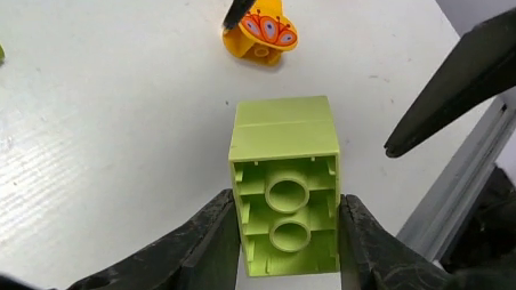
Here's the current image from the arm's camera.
Prompt: Looking at the picture, what's the actual width of the green-and-lime lego @ (283,153)?
Response: Around 0.031 meters.

Prompt: Can you tell how far the green-and-lime lego @ (283,153) is from the camera?
Response: Around 0.127 meters.

Prompt: What would a ruler say the green-and-lime lego @ (283,153) is, lengthwise?
Response: Around 0.059 meters.

